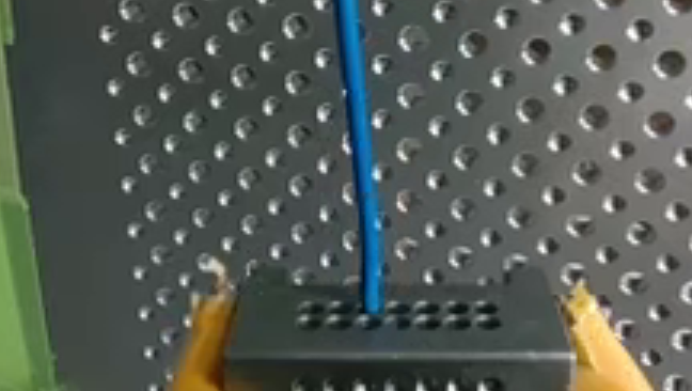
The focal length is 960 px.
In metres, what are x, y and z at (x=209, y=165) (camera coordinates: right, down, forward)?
(-0.050, -0.011, 0.359)

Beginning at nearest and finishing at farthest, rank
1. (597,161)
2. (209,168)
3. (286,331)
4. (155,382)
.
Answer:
(286,331) < (597,161) < (209,168) < (155,382)

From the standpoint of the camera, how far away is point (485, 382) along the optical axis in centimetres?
11.6

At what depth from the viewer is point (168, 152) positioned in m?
0.361

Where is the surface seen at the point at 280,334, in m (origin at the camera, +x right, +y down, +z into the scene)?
(-0.008, 0.017, 0.118)

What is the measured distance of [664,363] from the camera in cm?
34.1

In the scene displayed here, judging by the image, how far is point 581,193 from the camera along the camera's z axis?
32.0cm

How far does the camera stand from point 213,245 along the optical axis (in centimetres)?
37.6

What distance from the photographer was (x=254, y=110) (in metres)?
0.342

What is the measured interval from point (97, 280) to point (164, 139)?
0.259 feet

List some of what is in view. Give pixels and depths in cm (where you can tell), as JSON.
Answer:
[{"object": "blue cable", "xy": [350, 72]}, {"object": "connector", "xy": [398, 338], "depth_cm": 11.6}]

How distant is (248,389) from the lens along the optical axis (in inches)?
4.55

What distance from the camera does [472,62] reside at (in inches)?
12.17

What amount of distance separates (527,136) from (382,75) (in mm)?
52

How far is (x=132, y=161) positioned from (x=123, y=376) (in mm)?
109

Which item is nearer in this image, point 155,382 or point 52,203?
point 52,203

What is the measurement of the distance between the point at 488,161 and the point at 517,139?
13 mm

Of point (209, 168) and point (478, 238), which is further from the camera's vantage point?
point (209, 168)
